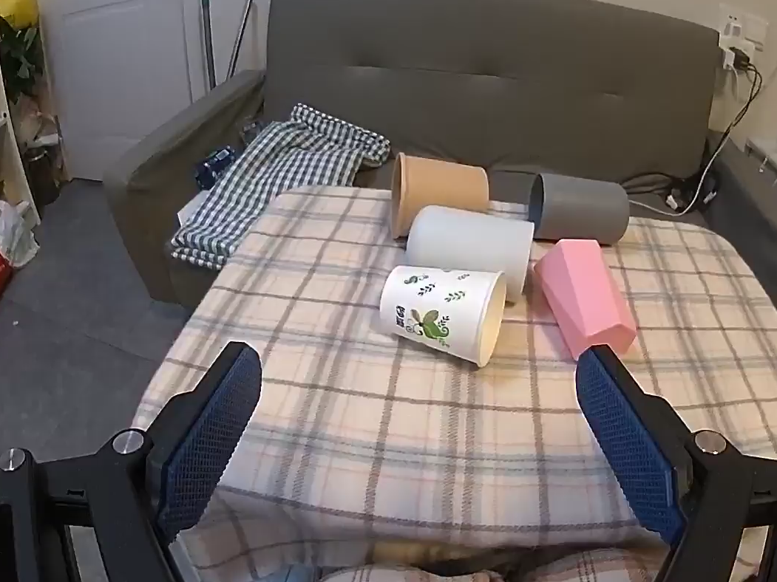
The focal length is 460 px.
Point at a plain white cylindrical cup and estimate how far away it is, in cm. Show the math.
Pixel: (472, 246)
Edge pixels: (407, 239), (528, 263)
Span in the image = √((528 − 407)² + (263 − 239)²) = 123 px
Real span ≈ 10.2 cm
Depth = focal length × real span ÷ span in the image = 460 × 10.2 ÷ 123 = 38.1 cm
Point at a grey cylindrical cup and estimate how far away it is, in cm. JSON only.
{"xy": [580, 207], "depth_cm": 44.6}
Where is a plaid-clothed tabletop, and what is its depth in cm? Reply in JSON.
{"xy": [361, 430], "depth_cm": 27.7}
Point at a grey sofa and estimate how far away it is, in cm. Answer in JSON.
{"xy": [486, 76], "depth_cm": 102.9}
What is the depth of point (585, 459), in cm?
26.0
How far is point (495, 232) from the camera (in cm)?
37.0
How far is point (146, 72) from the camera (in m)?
1.302
